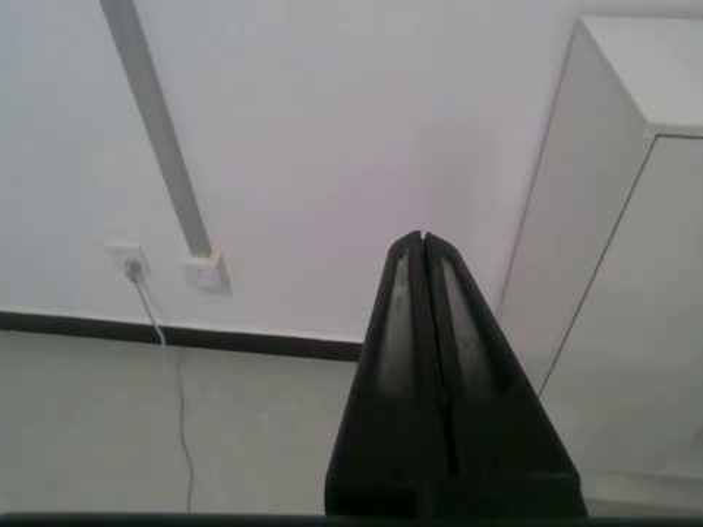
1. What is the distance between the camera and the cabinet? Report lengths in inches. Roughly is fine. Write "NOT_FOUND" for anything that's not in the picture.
Roughly 16 inches.
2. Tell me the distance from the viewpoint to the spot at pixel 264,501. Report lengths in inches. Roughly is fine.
About 32 inches from the camera.
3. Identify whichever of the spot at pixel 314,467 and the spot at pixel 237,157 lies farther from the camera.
Probably the spot at pixel 314,467.
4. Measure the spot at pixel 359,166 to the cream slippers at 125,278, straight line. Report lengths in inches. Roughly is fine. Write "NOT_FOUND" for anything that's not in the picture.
NOT_FOUND
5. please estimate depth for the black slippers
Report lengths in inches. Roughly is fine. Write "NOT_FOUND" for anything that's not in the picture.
NOT_FOUND
